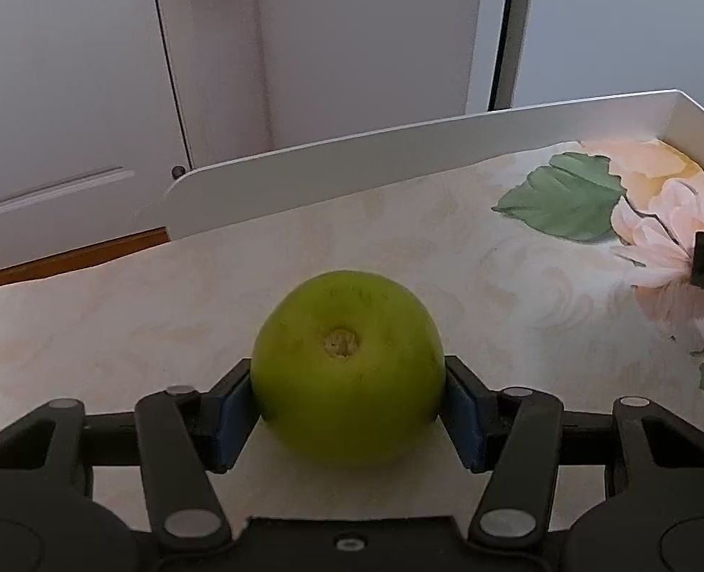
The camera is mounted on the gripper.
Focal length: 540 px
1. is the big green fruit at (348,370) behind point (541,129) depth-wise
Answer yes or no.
no
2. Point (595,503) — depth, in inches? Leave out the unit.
5.7
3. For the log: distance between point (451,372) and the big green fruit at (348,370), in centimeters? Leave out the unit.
2.9
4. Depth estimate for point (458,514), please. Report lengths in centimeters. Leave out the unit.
14.6
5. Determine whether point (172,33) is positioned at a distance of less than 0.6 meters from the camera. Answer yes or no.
no
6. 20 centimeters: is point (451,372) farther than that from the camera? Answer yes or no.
no
